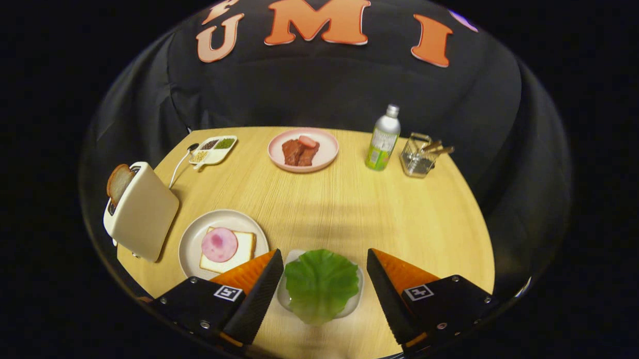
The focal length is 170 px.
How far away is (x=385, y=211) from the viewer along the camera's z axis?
35.7cm

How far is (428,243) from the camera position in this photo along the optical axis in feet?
0.942

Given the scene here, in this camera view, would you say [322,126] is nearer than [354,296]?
No

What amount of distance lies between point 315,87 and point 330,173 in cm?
40.0

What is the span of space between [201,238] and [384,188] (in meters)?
0.456

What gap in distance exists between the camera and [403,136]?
64.9 cm

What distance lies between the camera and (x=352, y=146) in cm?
54.6

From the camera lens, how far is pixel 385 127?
0.355 m

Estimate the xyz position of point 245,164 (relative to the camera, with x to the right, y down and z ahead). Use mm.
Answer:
(-222, -54, 474)

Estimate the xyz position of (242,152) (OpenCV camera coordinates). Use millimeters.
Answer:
(-256, -106, 521)

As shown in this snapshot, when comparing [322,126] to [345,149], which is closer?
[345,149]

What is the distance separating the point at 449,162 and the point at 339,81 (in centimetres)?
54.1

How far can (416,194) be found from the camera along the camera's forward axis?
0.389 m

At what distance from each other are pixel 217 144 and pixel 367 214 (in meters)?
0.562

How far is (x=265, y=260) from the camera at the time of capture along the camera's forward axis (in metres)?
0.119

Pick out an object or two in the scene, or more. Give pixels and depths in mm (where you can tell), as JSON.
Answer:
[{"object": "light wooden table", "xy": [322, 208], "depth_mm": 364}, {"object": "bright green leaf", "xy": [321, 283], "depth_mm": 220}, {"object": "pink plate", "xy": [327, 152], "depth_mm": 506}, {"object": "toaster", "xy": [141, 211]}, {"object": "bottle", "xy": [383, 139], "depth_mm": 375}, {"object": "cream plate", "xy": [195, 239], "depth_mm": 271}]

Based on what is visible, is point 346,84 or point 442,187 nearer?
point 442,187

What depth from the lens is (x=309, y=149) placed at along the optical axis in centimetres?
49.3
